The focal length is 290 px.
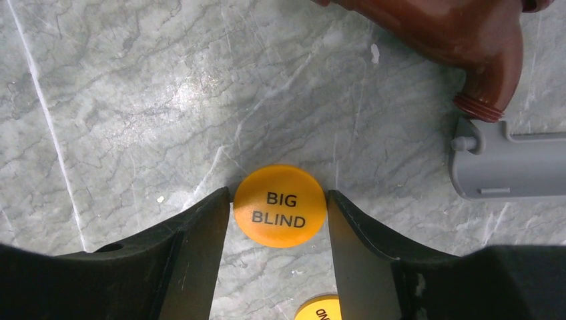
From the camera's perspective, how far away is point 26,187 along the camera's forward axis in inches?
6.03

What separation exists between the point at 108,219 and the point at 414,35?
175 mm

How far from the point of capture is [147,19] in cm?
12.3

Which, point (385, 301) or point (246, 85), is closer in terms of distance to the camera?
point (385, 301)

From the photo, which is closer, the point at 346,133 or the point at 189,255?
the point at 189,255

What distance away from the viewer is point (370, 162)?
14.5cm

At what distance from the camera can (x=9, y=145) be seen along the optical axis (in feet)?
0.474

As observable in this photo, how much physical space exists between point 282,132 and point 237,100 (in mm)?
26

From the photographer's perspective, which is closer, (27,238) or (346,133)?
(346,133)

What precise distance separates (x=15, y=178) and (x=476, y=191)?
233 mm

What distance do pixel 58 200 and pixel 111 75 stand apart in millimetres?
79

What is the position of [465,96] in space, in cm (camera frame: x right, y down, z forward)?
(7.4, -2.6, 11.9)

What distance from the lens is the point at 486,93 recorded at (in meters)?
0.114

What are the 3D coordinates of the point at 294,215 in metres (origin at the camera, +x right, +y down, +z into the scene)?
(0.003, 0.029, 0.148)

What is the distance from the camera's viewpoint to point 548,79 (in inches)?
5.10

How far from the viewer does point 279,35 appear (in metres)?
0.124

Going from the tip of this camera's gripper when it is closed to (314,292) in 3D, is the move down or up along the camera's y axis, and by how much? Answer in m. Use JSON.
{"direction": "down", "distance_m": 0.063}

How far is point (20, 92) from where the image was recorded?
0.442 feet

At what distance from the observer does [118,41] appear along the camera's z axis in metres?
0.126

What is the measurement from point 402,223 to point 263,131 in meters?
0.091

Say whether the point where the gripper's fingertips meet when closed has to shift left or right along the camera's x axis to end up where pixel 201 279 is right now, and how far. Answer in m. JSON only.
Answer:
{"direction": "left", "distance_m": 0.025}

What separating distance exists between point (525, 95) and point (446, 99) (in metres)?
0.036

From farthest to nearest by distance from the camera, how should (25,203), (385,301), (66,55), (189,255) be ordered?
(25,203)
(66,55)
(189,255)
(385,301)

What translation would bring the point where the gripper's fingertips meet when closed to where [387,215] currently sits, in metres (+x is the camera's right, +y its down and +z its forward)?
(0.059, 0.012, 0.007)

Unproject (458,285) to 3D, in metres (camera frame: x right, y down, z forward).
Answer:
(0.024, 0.018, 0.040)

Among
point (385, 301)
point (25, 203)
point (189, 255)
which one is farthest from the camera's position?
point (25, 203)

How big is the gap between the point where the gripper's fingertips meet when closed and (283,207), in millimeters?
7
